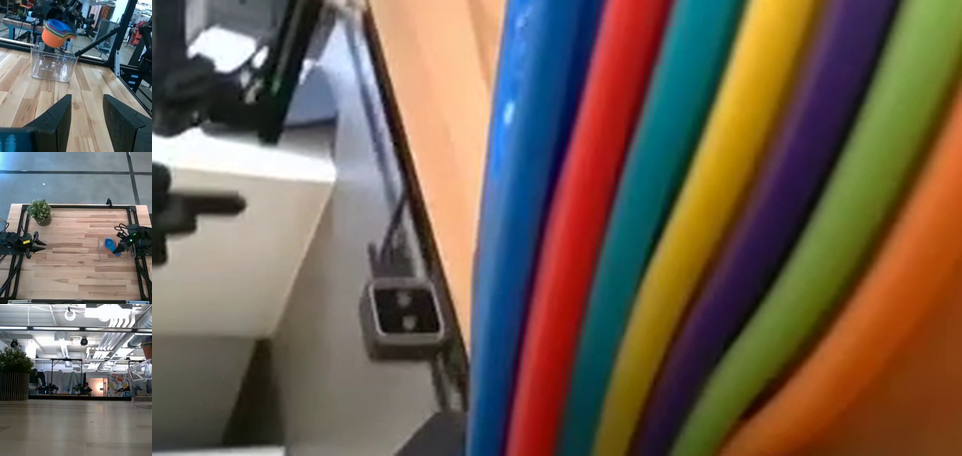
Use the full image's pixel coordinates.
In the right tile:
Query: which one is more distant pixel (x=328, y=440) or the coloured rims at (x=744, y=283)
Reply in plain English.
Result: Pixel (x=328, y=440) sits farther back.
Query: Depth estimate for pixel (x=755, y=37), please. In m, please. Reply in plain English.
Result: The depth is 0.057m.
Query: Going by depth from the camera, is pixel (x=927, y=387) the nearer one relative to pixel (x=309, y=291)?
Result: Yes
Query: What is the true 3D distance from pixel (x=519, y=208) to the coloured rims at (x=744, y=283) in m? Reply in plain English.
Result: I get 0.019m.
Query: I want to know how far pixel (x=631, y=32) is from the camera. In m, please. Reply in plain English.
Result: Pixel (x=631, y=32) sits about 0.058m away.
